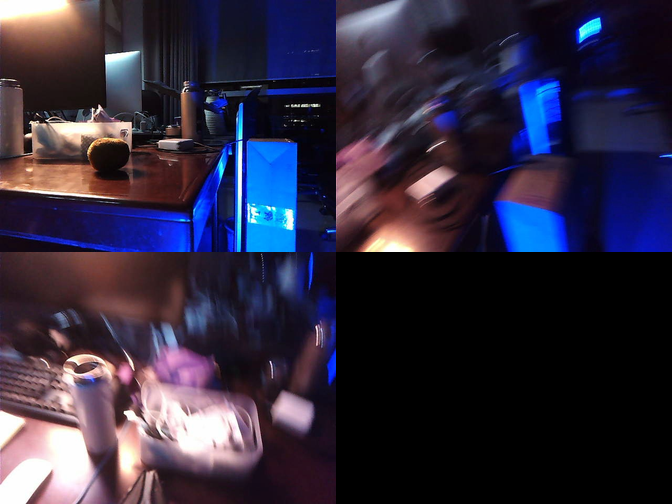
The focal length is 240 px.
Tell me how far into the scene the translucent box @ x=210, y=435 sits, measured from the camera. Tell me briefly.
The translucent box @ x=210, y=435 is at a depth of 0.421 m.
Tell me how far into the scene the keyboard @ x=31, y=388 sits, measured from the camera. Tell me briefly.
The keyboard @ x=31, y=388 is at a depth of 0.582 m.
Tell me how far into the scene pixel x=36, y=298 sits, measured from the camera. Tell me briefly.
Pixel x=36, y=298 is at a depth of 0.696 m.
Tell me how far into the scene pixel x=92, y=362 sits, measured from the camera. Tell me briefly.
Pixel x=92, y=362 is at a depth of 0.398 m.
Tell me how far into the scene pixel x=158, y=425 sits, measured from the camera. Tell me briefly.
Pixel x=158, y=425 is at a depth of 0.434 m.
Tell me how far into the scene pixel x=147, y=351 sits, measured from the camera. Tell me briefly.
Pixel x=147, y=351 is at a depth of 0.779 m.
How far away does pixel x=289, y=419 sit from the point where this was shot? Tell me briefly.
Along the camera's viewing axis, pixel x=289, y=419 is 0.547 m out.
